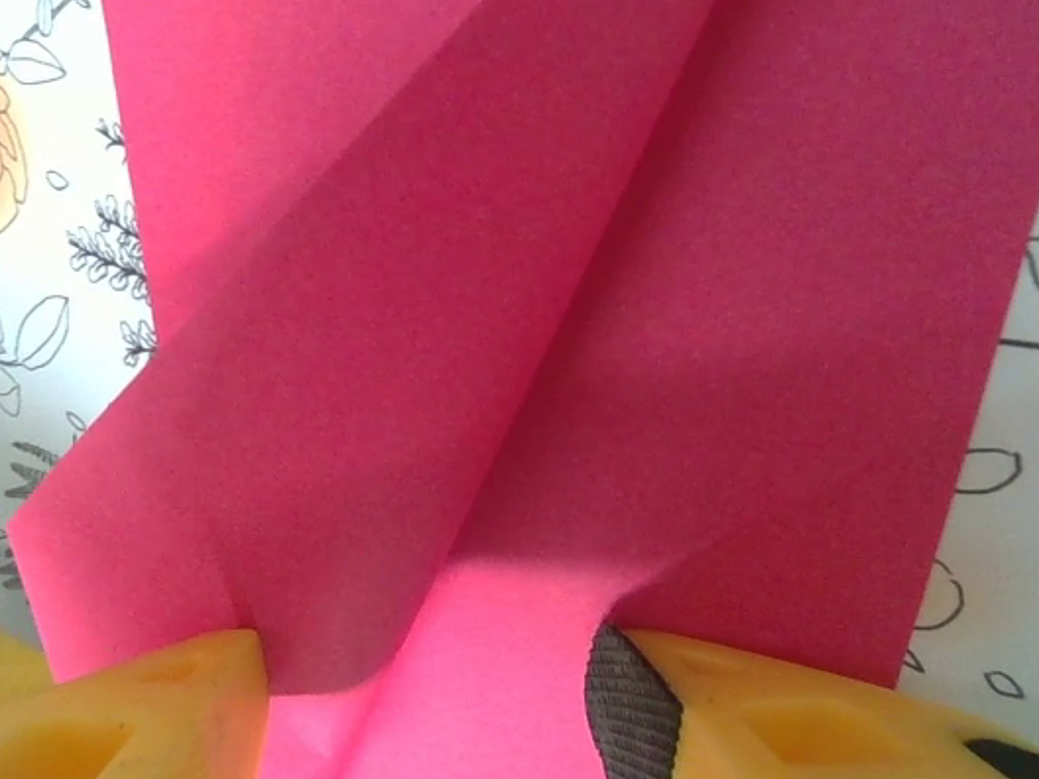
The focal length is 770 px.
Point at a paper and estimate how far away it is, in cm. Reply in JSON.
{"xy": [412, 441], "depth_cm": 8.4}
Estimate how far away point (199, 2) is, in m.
0.086
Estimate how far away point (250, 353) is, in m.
0.084
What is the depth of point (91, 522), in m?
0.100
